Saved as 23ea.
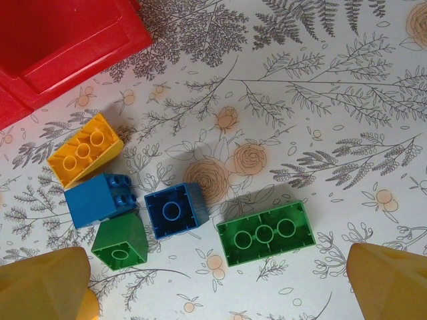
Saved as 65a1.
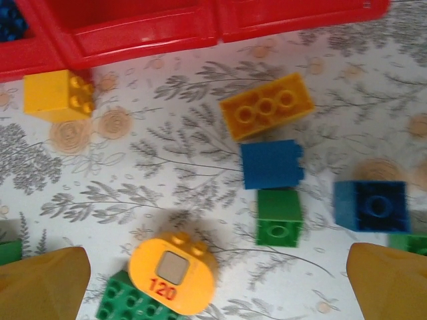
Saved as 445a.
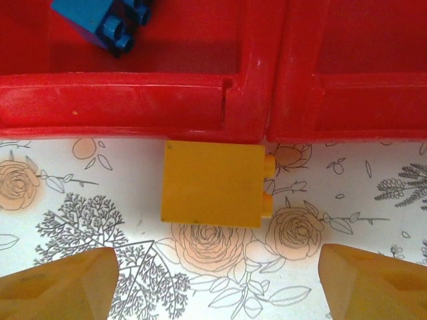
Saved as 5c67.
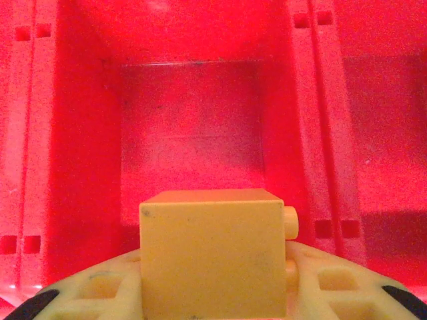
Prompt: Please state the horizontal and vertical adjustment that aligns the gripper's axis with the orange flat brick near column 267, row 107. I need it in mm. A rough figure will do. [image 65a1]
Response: 39 to the right / 25 up

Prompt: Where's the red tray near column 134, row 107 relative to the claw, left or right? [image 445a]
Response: left

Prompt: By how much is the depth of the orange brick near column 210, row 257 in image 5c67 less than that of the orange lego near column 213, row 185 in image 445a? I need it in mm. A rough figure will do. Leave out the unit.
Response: 34

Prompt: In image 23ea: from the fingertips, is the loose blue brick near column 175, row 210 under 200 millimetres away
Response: Yes

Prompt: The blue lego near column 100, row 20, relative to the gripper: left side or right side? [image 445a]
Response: left

